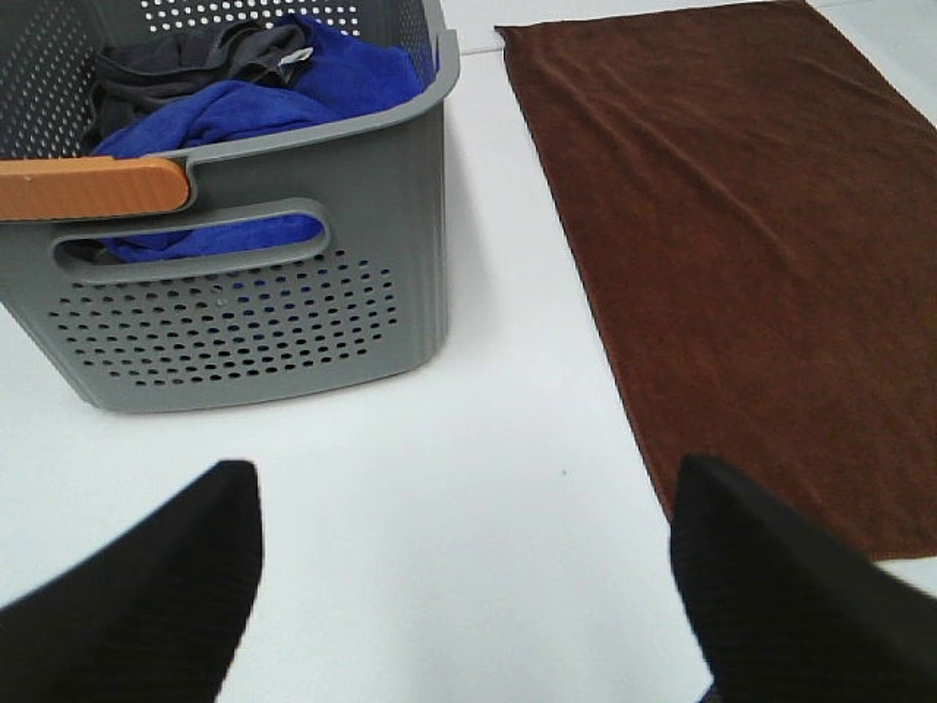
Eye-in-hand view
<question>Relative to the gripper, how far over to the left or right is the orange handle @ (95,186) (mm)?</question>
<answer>left: 142mm</answer>
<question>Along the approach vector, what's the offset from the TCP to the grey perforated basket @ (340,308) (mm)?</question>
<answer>about 261mm</answer>
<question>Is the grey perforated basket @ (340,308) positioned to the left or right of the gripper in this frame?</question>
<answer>left</answer>
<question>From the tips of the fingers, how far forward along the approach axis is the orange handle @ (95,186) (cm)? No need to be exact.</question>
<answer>about 19cm</answer>
